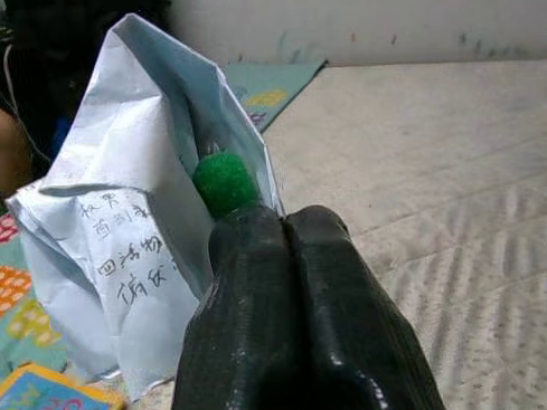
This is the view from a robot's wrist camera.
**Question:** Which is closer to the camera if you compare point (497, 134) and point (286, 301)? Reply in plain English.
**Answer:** Point (286, 301) is nearer the lens.

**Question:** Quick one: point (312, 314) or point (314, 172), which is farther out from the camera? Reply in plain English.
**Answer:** Point (314, 172) is further.

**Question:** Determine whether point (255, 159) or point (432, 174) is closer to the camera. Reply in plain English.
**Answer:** Point (255, 159), I think.

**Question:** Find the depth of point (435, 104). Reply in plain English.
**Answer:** It's roughly 1.059 meters from the lens.

